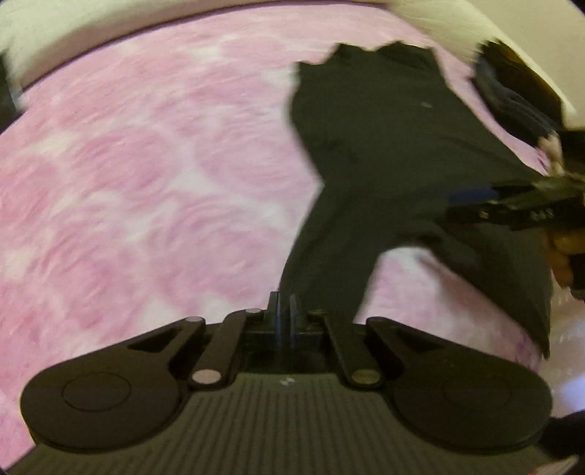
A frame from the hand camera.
real distance pixel [234, 90] to pixel [94, 145] = 8in
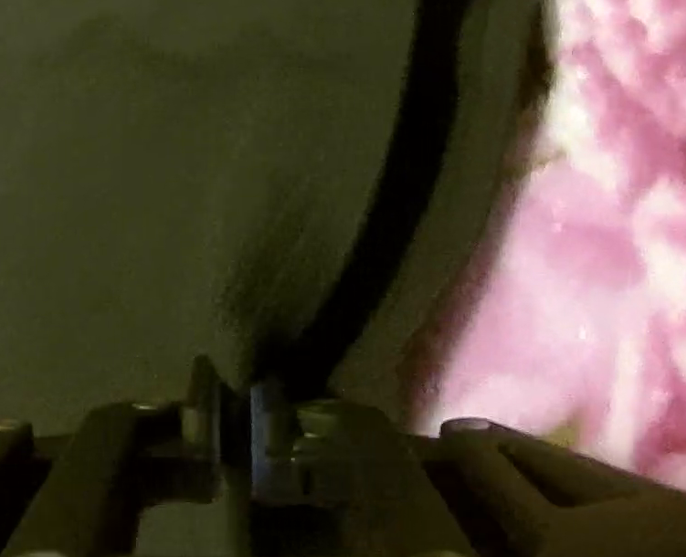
real distance pixel [554, 260] to pixel [513, 379] = 1in
